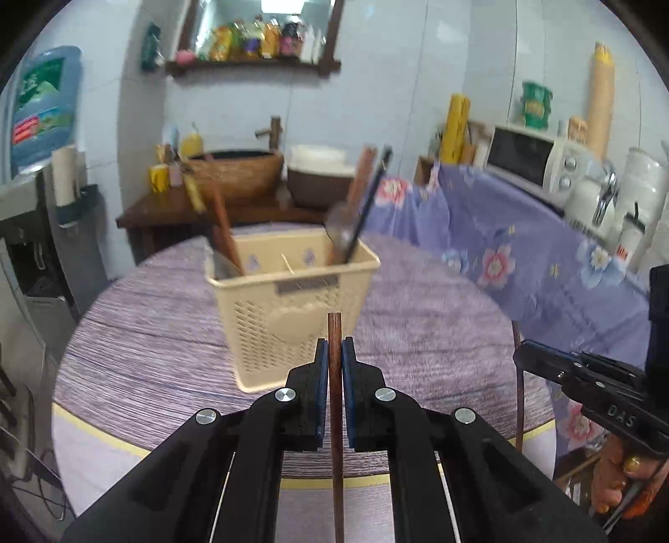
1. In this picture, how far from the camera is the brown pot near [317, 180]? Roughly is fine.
Around 69 cm
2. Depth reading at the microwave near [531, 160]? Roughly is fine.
Around 64 cm
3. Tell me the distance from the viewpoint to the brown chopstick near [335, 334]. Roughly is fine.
Around 12 cm
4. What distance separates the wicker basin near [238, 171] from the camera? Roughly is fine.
Around 68 cm
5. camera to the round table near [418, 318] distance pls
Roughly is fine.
Around 40 cm
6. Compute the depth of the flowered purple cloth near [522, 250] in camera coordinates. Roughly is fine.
Around 63 cm
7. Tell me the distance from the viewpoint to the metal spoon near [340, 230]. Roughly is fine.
Around 25 cm
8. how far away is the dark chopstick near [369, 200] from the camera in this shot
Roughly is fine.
Around 25 cm
